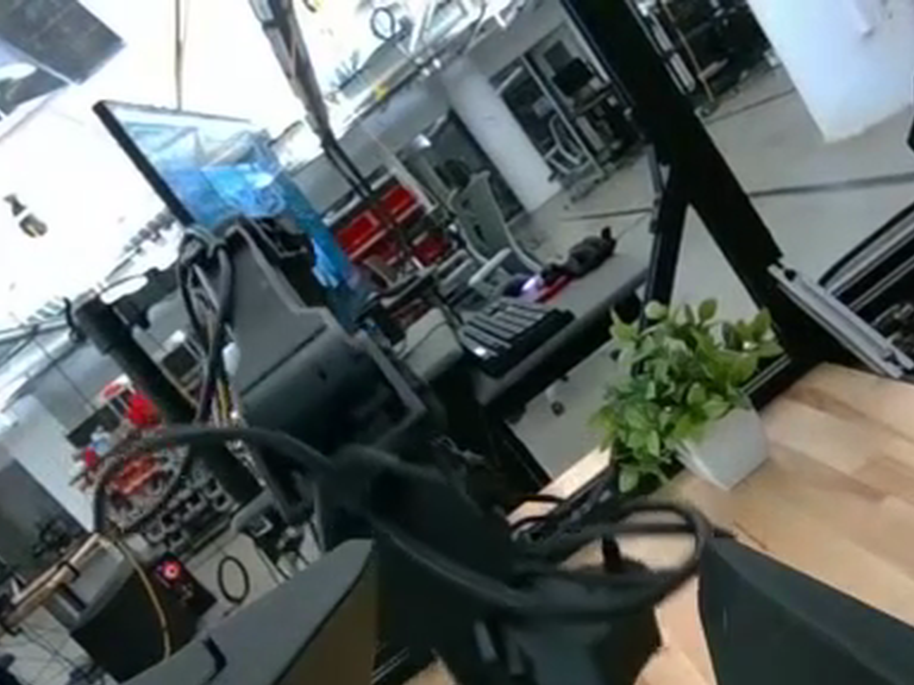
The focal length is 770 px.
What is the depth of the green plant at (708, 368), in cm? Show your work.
Actual span ≈ 15.6 cm
Edge pixels: (595, 415), (776, 341)
Span in pixels = √((776 − 595)² + (415 − 341)²) = 196 px
Depth = focal length × actual span / span in pixels = 770 × 15.6 / 196 = 61.3 cm
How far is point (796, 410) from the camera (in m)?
0.691
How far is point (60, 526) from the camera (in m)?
4.819
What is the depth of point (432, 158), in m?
4.786
